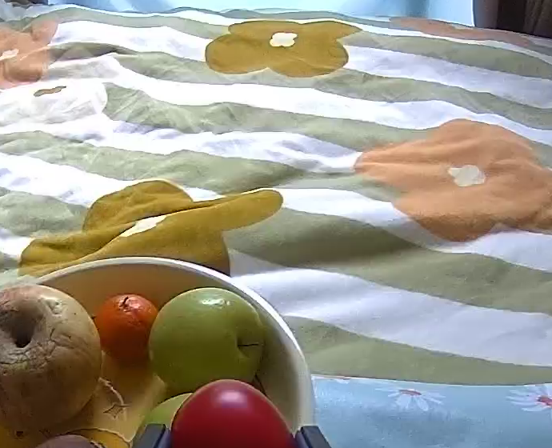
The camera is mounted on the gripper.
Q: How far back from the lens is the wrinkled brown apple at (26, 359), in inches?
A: 9.5 inches
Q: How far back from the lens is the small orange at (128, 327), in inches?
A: 11.7 inches
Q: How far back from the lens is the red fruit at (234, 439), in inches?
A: 5.0 inches
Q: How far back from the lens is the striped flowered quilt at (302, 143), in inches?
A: 32.5 inches
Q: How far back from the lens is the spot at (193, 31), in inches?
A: 43.9 inches
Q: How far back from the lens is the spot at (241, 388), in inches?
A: 5.4 inches
